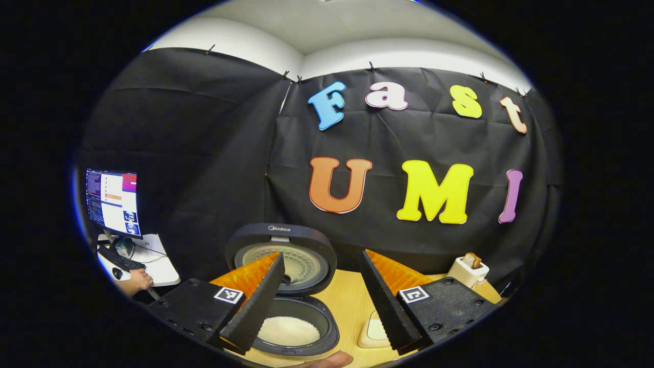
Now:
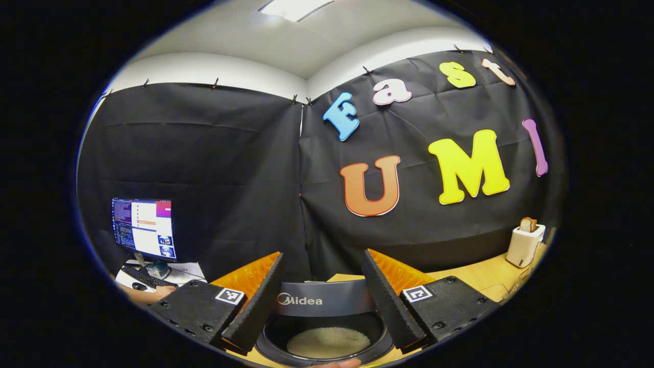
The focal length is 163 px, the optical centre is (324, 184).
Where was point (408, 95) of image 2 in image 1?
[403, 105]
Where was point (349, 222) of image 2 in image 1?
[309, 212]
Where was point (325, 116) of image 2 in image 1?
[310, 100]
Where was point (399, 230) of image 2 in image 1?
[352, 230]
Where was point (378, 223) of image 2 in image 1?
[335, 220]
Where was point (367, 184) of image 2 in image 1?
[334, 180]
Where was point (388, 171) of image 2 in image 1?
[357, 174]
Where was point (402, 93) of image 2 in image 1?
[398, 101]
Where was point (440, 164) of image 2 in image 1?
[408, 183]
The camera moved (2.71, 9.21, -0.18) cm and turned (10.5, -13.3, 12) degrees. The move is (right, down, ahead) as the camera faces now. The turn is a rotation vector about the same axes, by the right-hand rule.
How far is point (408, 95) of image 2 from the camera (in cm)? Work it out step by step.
Match in image 1: (403, 105)
Lens distortion: too large to triangulate
Depth ≈ 62.1 cm
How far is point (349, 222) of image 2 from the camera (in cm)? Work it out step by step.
Match in image 1: (309, 212)
Lens distortion: too large to triangulate
Depth ≈ 72.5 cm
